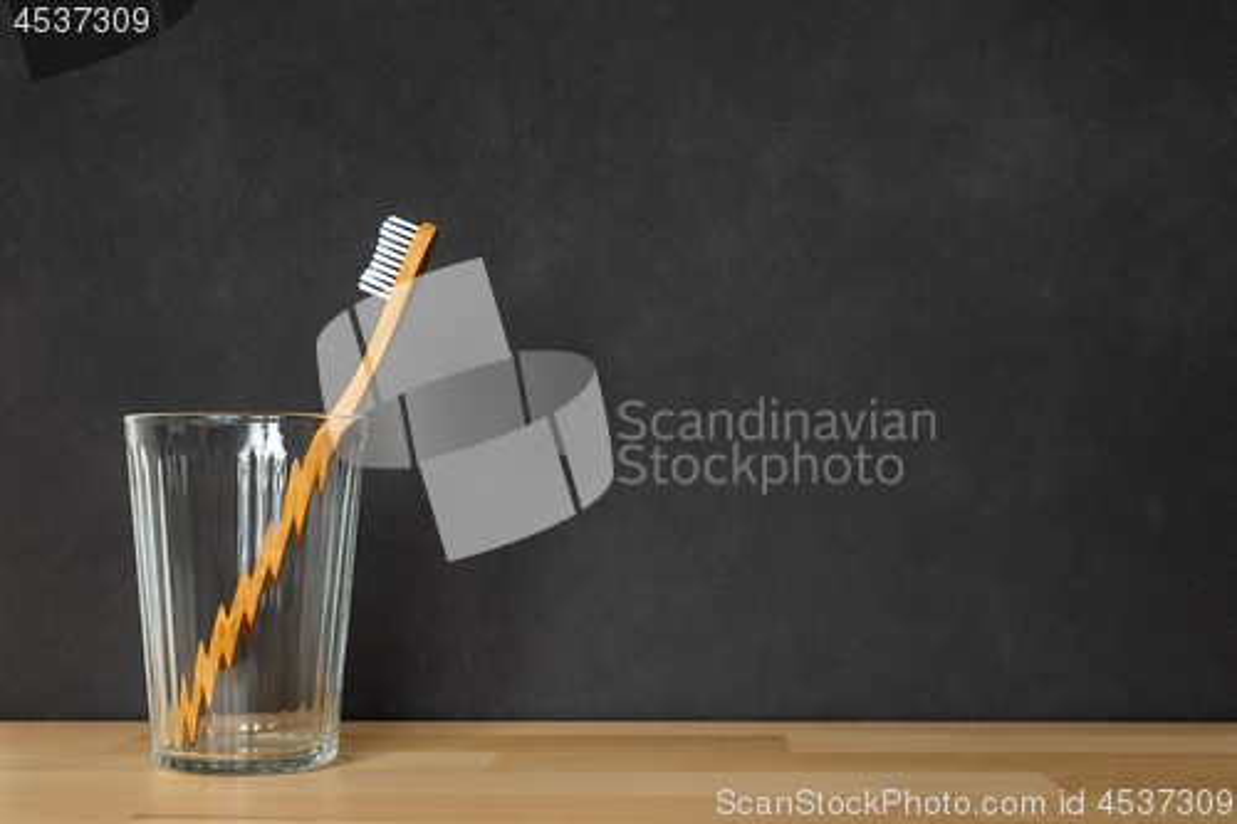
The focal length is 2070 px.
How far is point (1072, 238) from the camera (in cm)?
77.3
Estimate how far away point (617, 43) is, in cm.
78.3
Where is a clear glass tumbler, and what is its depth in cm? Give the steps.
Location: (246, 582)
Endpoints: (243, 770), (246, 414)
Apparent span = sqrt((246 - 243)^2 + (770 - 414)^2) = 356 px
Real span ≈ 11.5 cm
Distance = focal length * real span / apparent span = 2070 * 11.5 / 356 = 66.9 cm
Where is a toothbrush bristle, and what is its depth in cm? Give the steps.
Location: (387, 256)
Endpoints: (372, 293), (402, 218)
Apparent span = sqrt((402 - 372)^2 + (293 - 218)^2) = 81 px
Real span ≈ 2.8 cm
Distance = focal length * real span / apparent span = 2070 * 2.8 / 81 = 71.6 cm
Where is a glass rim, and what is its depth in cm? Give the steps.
Location: (241, 416)
Endpoints: (124, 416), (367, 419)
Apparent span = sqrt((367 - 124)^2 + (419 - 416)^2) = 243 px
Real span ≈ 7.9 cm
Distance = focal length * real span / apparent span = 2070 * 7.9 / 243 = 67.3 cm
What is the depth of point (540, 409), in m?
0.777
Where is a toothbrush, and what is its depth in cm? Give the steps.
Location: (312, 473)
Endpoints: (179, 736), (421, 226)
Apparent span = sqrt((421 - 179)^2 + (736 - 226)^2) = 565 px
Real span ≈ 19.0 cm
Distance = focal length * real span / apparent span = 2070 * 19.0 / 565 = 69.6 cm
